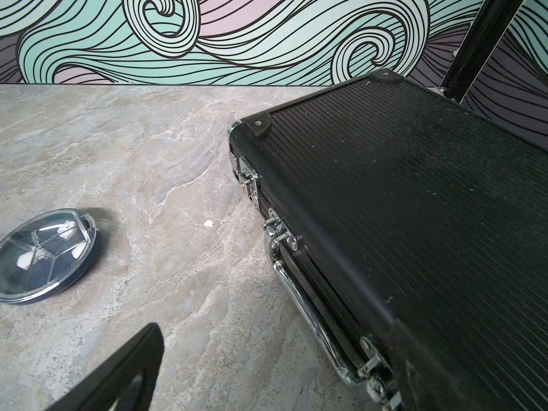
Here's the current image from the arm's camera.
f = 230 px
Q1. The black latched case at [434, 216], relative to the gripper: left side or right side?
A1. My answer: right.

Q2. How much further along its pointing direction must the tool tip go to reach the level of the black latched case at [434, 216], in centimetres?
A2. Estimated 6.8 centimetres.

